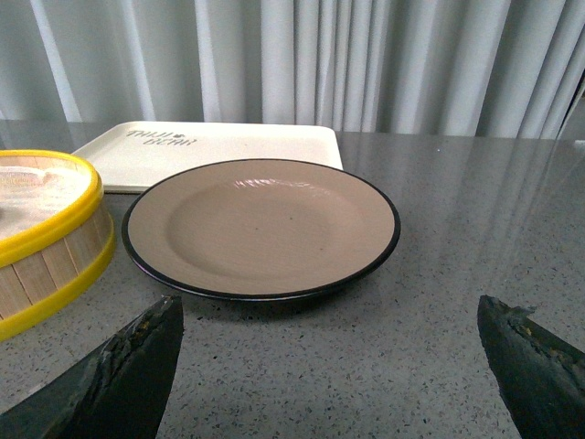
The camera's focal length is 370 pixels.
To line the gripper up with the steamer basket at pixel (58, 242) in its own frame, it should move 17.3 centimetres left and 6.8 centimetres down.
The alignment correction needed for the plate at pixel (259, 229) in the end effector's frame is 4.0 centimetres left and 10.2 centimetres down.
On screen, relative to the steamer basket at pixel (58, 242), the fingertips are lower.
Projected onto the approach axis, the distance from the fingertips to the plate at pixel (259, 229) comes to 21.1 centimetres.
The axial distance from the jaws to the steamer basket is 13.6 centimetres.
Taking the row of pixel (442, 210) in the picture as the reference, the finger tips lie below it.
